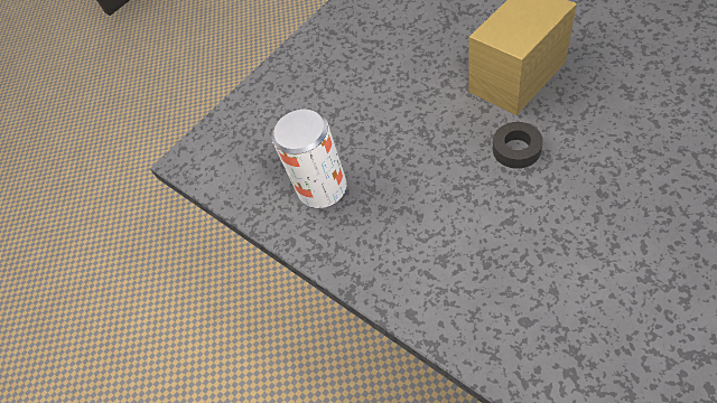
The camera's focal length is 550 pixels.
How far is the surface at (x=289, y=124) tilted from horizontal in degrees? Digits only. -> 0
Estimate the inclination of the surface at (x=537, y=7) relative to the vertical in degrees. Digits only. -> 90
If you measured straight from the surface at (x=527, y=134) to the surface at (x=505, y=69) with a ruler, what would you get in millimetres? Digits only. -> 85
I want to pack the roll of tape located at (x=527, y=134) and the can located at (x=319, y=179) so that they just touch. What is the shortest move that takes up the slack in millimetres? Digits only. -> 192
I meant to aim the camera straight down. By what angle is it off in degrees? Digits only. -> 34
